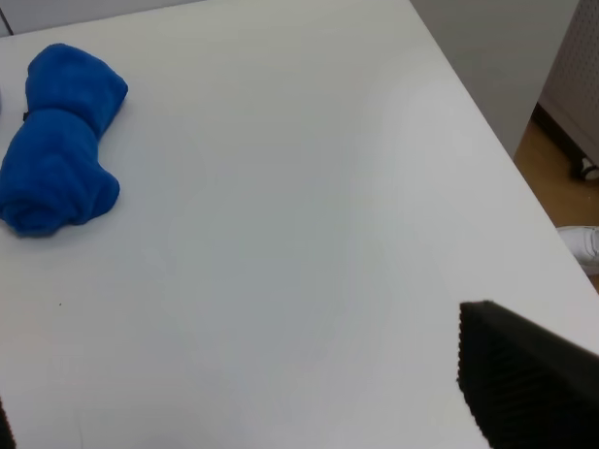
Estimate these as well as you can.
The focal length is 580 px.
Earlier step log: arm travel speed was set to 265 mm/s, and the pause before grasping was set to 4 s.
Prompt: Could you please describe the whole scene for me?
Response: A mostly bare white tabletop fills most of the view, with a bundled blue cloth lying near its upper left side. Dark gripper parts show at the lower left and lower right edges of the photo. Beyond the table's right edge, a grey surface and a patch of brown floor can be seen.

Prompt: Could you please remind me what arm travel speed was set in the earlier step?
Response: The arm travel speed was set to 265 mm/s.

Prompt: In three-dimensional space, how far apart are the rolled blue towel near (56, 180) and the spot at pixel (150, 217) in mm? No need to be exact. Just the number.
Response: 62

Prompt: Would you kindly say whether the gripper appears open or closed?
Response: It appears open.

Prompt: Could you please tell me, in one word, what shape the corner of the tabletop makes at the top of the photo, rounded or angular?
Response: Angular

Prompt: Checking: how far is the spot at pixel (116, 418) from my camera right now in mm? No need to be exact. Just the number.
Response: 307

